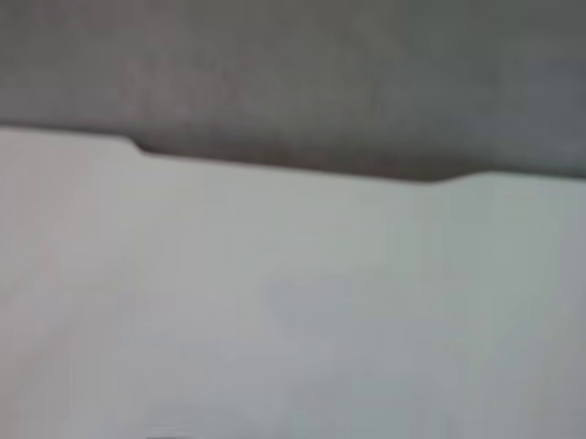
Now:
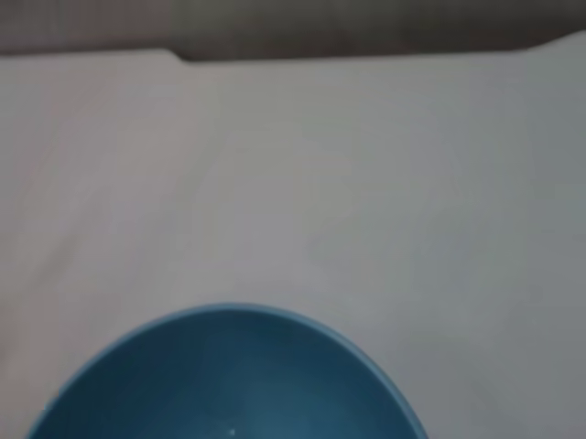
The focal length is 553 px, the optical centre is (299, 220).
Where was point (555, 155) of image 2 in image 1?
[447, 286]
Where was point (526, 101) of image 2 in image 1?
[430, 236]
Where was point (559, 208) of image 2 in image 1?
[445, 334]
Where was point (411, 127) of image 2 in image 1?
[333, 248]
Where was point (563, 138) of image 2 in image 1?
[455, 272]
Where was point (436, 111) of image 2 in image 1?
[355, 235]
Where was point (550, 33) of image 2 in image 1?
[461, 172]
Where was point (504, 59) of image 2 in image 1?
[416, 196]
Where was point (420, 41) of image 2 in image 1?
[353, 166]
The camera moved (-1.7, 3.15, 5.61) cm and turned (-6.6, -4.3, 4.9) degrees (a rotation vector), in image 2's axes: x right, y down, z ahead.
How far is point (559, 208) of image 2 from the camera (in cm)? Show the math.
Same point in image 1: (445, 334)
Lens distortion: small
Without the rotation = (445, 334) rotated by (6.6, 4.3, -4.9) degrees = (494, 256)
Parallax in x = 494 − 559 = -65 px
Pixels from centre = 494 − 299 = 195 px
Depth = (focal length × move right − pixels from centre × move ahead) / parallax = (553 × (-1.7) − 195 × 5.61) / (-65) = (-940.1 − 1093.95) / (-65) = -2034.05 / (-65) = 31.3 cm
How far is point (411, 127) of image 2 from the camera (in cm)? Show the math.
Same point in image 1: (333, 248)
Lens distortion: small
Without the rotation = (333, 248) rotated by (6.6, 4.3, -4.9) degrees = (375, 179)
Parallax in y = 179 − 127 = 52 px
Pixels from centre = 179 − 220 = -41 px
Depth = (focal length × move down − pixels from centre × move ahead) / parallax = (553 × 3.15 − (-41) × 5.61) / 52 = (1741.95 − (-230.01)) / 52 = 1971.96 / 52 = 37.9 cm
